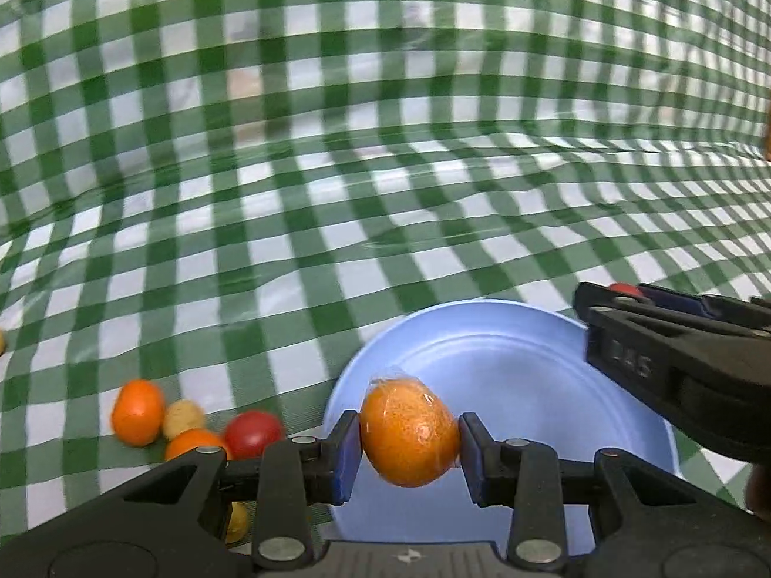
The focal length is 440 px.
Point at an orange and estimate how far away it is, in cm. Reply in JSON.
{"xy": [410, 434], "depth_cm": 12.7}
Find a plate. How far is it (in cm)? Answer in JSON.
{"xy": [511, 363], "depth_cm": 26.6}
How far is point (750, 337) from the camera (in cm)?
10.2
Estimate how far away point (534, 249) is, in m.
0.35
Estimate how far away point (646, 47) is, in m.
0.47
